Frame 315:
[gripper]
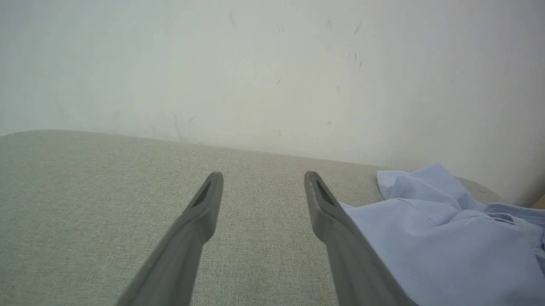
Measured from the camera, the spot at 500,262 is 6.8 inches away.
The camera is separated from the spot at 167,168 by 12.5 inches.
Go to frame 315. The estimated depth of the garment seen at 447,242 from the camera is 7.6 inches.
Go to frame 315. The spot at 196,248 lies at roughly 2.9 inches from the camera.
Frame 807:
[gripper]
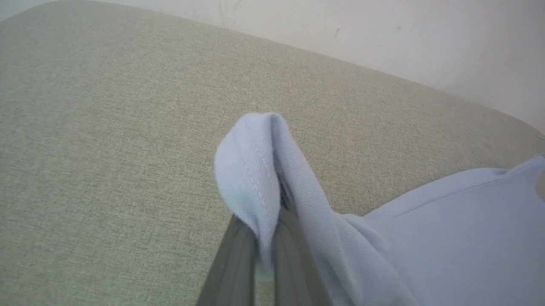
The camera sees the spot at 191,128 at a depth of 8.0 inches.
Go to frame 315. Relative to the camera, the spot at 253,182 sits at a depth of 12.5 inches.
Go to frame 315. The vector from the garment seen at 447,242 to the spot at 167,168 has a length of 14.1 inches.
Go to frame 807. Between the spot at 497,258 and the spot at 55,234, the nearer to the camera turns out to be the spot at 55,234.
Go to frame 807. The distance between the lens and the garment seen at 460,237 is 7.5 inches.
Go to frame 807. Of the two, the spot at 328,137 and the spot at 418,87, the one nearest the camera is the spot at 328,137.
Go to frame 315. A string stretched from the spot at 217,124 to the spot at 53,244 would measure 16.1 inches.
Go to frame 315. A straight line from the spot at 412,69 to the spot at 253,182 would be 19.1 inches long.
